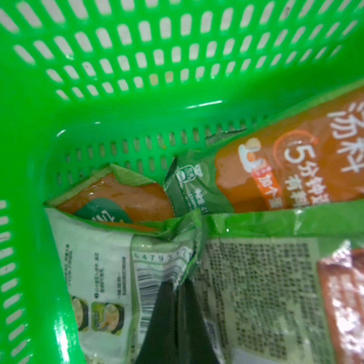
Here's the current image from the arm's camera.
Prompt: Tell me the distance from the viewpoint to the large orange packet located at (x=329, y=151). Use cm.
Response: 7.3

Prompt: Can you tell how far the smaller orange packet located at (x=120, y=202) is from the camera? Use cm.
Response: 10.9

Prompt: What's the depth of the point at (x=27, y=137) in this frame? Use cm.
Response: 9.8

